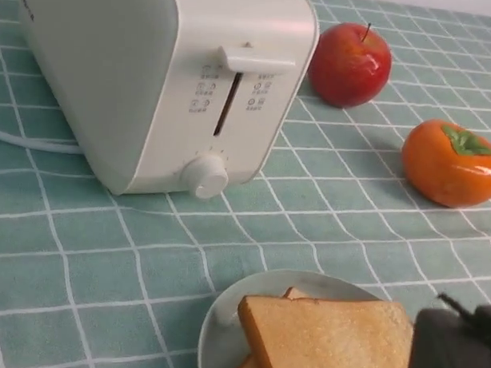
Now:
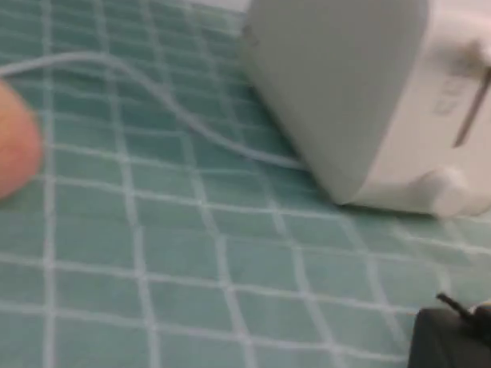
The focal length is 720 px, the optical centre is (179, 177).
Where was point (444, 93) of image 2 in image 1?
[198, 94]
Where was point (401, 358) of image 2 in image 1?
[158, 356]
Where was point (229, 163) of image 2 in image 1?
[3, 160]
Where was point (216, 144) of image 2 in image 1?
out of view
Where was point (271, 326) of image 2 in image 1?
[32, 351]
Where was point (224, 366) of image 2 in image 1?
out of view
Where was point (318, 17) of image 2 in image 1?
[79, 5]
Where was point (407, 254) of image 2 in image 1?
[176, 237]
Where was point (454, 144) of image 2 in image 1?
[214, 133]
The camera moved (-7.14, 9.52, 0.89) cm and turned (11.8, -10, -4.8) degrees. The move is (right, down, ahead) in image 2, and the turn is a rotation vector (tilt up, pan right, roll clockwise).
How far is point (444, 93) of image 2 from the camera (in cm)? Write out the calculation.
Match in image 1: (198, 94)
Lens distortion: small
Without the rotation = (198, 94) rotated by (-11.8, 10, 4.8) degrees = (327, 250)
Shift in y = 250 − 93 = 157 px
Pixels from centre = 250 − 177 = 73 px
Depth = (focal length × move down − pixels from centre × move ahead) ÷ shift = (720 × 9.52 − 73 × 0.89) ÷ 157 = (6854.4 − 64.97) ÷ 157 = 6789.43 ÷ 157 = 43.2 cm
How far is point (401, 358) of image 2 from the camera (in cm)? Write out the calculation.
Match in image 1: (158, 356)
Lens distortion: small
Without the rotation = (158, 356) rotated by (-11.8, 10, 4.8) degrees = (265, 530)
Shift in y = 530 − 358 = 172 px
Pixels from centre = 530 − 177 = 353 px
Depth = (focal length × move down − pixels from centre × move ahead) ÷ shift = (720 × 9.52 − 353 × 0.89) ÷ 172 = (6854.4 − 314.17) ÷ 172 = 6540.23 ÷ 172 = 38.0 cm
